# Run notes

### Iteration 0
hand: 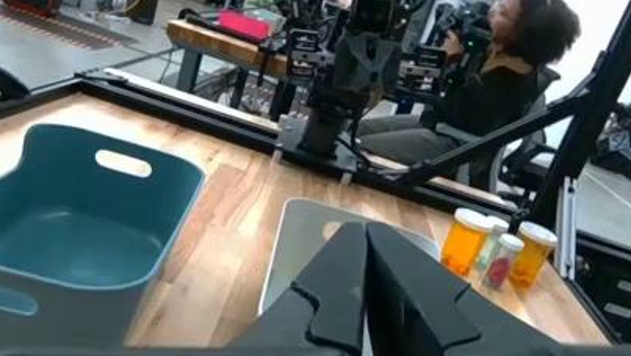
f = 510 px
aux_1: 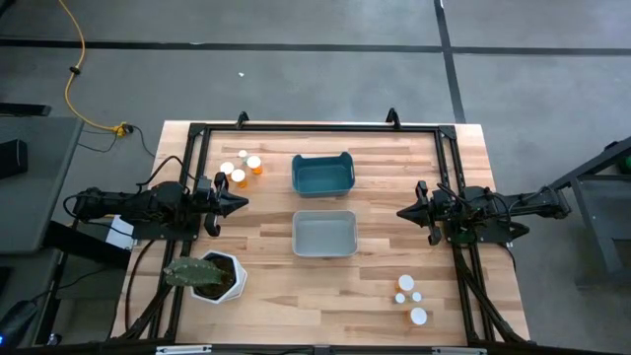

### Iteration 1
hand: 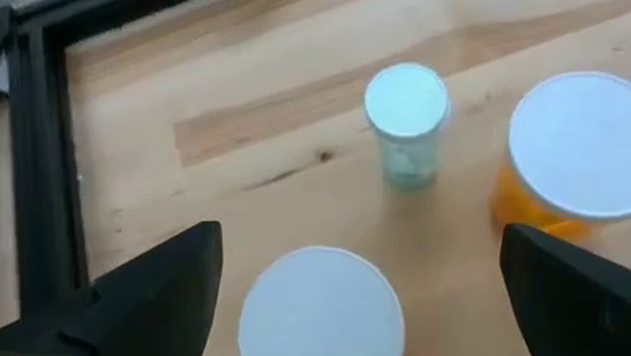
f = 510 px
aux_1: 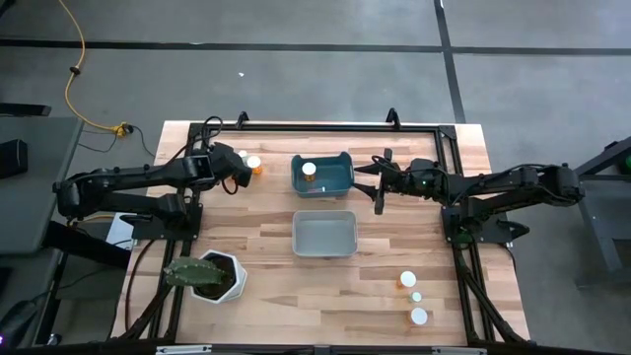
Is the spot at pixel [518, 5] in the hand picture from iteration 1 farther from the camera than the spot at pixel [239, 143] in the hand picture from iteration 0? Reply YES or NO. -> NO
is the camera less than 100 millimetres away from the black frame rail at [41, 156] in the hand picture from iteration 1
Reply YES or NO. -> NO
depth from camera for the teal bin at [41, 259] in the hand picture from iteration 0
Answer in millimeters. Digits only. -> 387
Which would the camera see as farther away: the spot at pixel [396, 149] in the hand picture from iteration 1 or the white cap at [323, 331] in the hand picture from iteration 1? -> spot at pixel [396, 149] in the hand picture from iteration 1
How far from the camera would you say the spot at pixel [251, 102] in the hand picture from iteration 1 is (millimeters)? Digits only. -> 245
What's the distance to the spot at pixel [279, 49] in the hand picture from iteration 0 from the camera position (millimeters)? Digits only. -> 1777
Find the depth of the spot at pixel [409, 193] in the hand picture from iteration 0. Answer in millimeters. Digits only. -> 783
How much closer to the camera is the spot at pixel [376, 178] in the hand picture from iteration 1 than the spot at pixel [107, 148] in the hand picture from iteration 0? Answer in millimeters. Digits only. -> 214
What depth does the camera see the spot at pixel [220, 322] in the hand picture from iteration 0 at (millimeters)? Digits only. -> 389
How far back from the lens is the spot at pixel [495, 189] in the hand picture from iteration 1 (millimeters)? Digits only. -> 199
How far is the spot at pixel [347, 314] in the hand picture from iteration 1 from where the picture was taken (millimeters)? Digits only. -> 137
